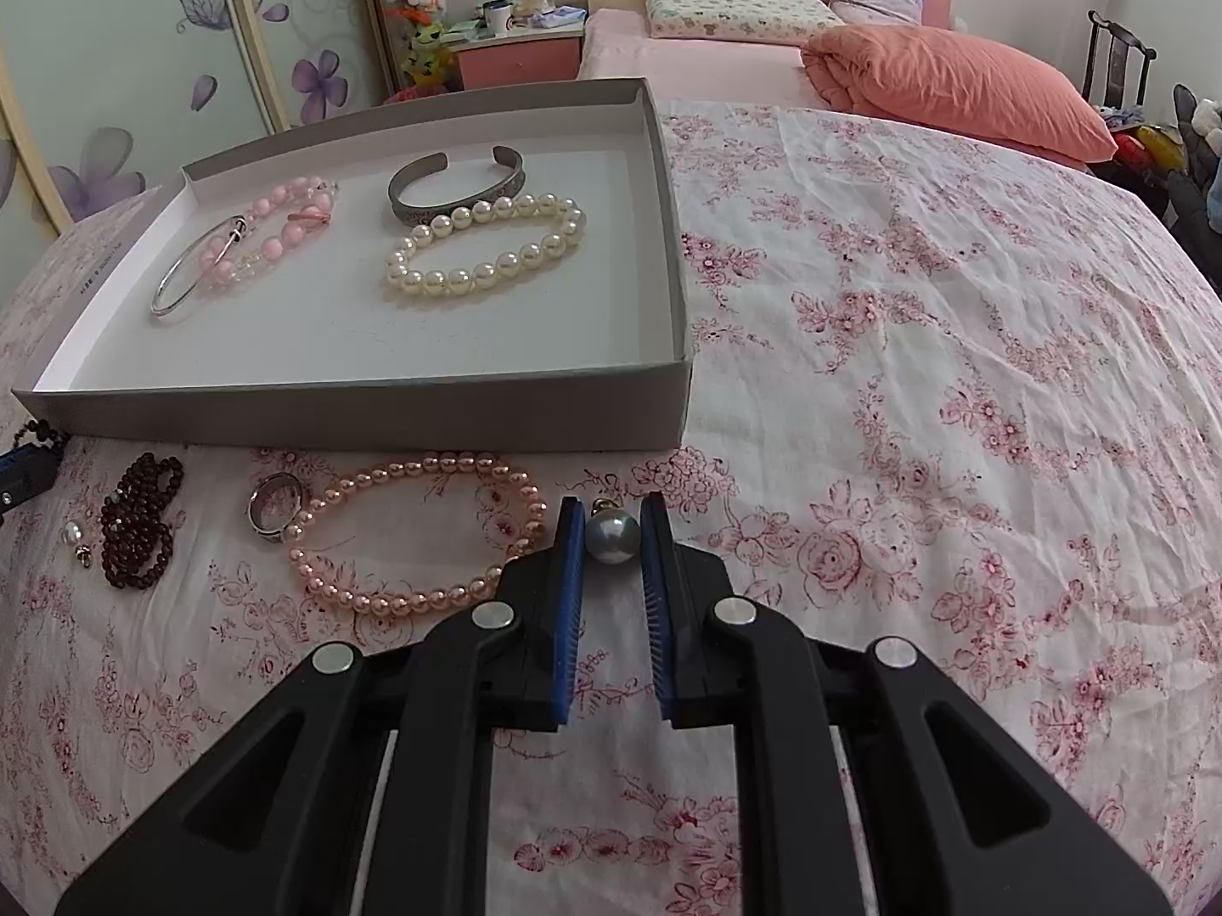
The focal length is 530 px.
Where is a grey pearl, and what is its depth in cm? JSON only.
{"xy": [614, 536], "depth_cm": 11.5}
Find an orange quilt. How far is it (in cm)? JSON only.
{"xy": [952, 79], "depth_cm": 74.0}
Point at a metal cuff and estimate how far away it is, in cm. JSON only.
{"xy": [452, 187], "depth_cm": 23.6}
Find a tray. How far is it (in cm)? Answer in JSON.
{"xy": [359, 417], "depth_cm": 12.6}
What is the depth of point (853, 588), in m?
0.11
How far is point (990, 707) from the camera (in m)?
0.09
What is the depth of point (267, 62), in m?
1.05
